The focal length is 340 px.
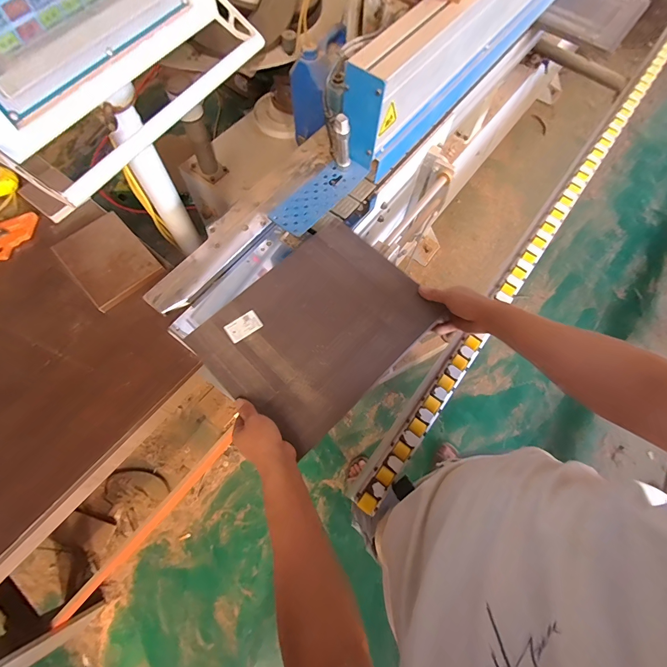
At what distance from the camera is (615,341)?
437 millimetres

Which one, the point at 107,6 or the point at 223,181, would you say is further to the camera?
the point at 223,181

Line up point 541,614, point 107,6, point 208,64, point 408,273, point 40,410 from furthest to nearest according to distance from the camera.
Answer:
point 408,273
point 208,64
point 40,410
point 107,6
point 541,614

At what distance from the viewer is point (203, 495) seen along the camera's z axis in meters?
1.307

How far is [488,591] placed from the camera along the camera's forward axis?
25.7 cm

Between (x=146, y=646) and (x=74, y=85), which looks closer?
(x=74, y=85)

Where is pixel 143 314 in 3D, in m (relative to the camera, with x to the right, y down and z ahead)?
(-0.369, -0.036, 0.668)

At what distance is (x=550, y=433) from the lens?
1.452 m

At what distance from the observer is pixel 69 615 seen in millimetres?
1033

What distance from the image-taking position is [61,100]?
1.540ft

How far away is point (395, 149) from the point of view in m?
0.771

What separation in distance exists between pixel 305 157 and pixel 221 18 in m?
0.274

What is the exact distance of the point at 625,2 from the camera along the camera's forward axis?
40.27 inches

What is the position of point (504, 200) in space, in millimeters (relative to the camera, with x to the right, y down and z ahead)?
(931, -722, 1873)

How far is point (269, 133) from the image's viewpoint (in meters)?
1.240

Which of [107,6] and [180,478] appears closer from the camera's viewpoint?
[107,6]

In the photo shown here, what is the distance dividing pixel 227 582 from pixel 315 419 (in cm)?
102.1

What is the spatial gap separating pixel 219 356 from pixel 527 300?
63.01 inches

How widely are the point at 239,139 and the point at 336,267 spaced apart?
0.870 m

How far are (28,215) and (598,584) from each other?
1.061m

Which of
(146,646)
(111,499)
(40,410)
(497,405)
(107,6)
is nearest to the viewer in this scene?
(107,6)

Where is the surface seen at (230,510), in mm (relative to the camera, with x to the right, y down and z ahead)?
(-386, 667, 1297)

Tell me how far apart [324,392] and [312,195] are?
1.284 feet
